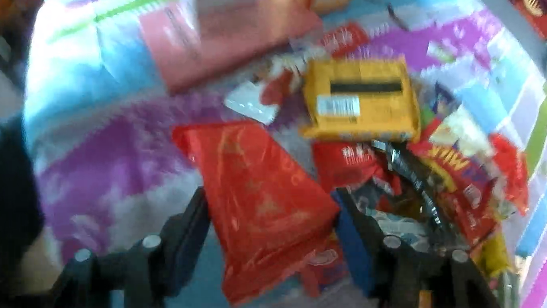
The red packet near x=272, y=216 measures 5.0 centimetres across.
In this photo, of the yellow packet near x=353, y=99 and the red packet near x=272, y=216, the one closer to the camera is the red packet.
